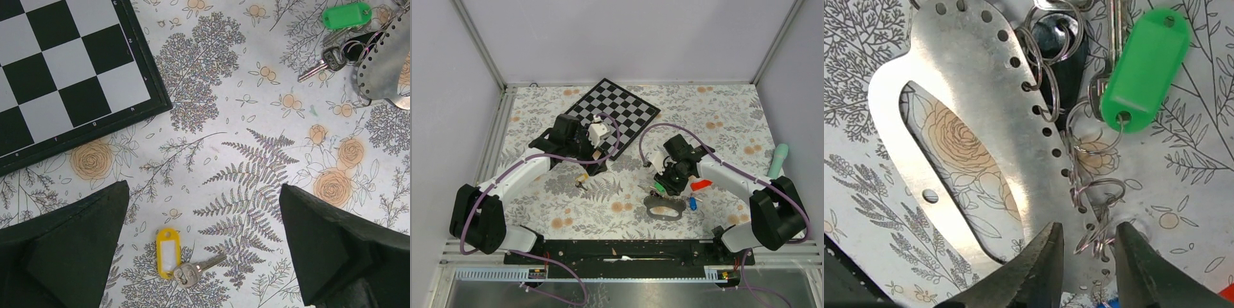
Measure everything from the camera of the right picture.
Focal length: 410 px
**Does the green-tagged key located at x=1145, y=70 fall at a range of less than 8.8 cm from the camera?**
No

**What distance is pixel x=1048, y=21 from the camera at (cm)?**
15.5

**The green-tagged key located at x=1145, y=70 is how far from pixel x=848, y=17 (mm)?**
117

